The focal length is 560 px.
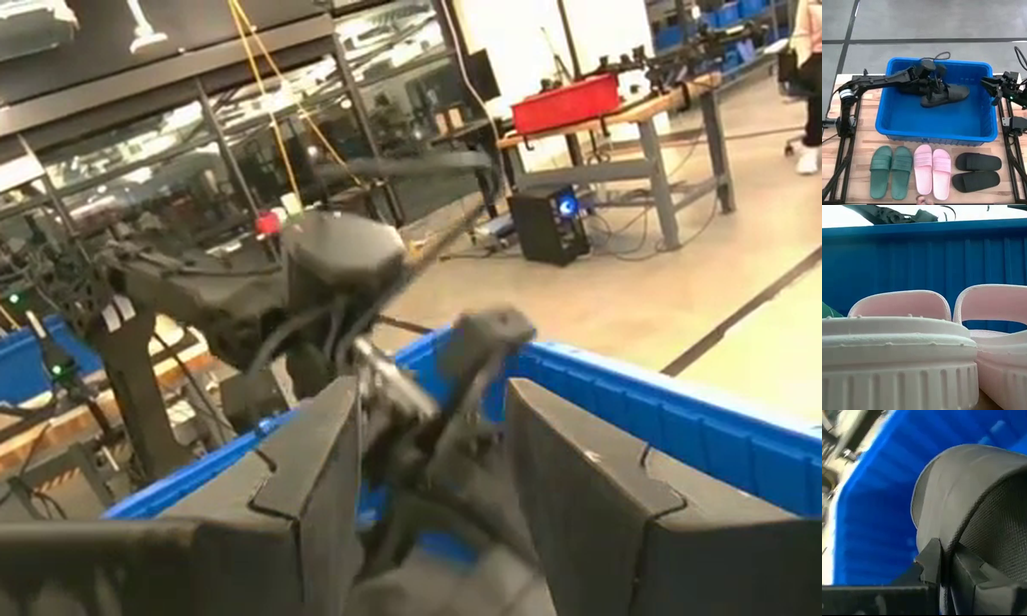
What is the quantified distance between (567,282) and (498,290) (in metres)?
0.531

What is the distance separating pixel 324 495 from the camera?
66mm

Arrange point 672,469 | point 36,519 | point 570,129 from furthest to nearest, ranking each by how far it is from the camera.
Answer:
1. point 570,129
2. point 36,519
3. point 672,469

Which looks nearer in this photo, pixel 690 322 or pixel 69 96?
pixel 690 322

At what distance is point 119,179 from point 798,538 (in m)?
5.042

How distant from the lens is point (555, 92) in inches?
141.77

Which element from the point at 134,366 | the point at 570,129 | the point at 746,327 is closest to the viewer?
the point at 134,366

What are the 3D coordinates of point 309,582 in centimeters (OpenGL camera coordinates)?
(-1.1, -3.0, -6.1)

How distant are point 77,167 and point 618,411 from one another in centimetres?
483.3

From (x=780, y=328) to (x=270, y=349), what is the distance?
8.356ft

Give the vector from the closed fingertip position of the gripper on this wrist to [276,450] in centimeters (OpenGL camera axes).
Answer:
(-2.5, -0.1, 3.8)

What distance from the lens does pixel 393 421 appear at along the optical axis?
299mm

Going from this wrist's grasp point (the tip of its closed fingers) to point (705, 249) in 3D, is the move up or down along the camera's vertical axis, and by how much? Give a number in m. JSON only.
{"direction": "up", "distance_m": 0.368}

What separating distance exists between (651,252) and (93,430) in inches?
130.01

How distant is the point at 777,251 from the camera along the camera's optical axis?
298.3 centimetres

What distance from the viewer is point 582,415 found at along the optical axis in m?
0.089

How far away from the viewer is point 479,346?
301mm

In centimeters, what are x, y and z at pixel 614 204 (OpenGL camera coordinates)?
(137.8, 70.6, -382.1)

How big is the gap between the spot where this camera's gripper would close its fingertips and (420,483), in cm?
20.8

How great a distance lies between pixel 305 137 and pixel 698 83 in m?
3.072

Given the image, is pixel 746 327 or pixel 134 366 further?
pixel 746 327

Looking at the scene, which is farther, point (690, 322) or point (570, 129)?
point (570, 129)

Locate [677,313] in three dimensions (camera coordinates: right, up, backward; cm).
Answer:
(130.0, -2.9, -275.6)

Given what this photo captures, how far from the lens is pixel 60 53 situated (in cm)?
391.6

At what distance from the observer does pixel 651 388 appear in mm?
386

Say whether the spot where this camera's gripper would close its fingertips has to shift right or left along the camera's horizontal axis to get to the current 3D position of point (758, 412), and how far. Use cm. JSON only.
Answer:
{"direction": "right", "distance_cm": 19.3}

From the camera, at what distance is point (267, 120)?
4755 mm
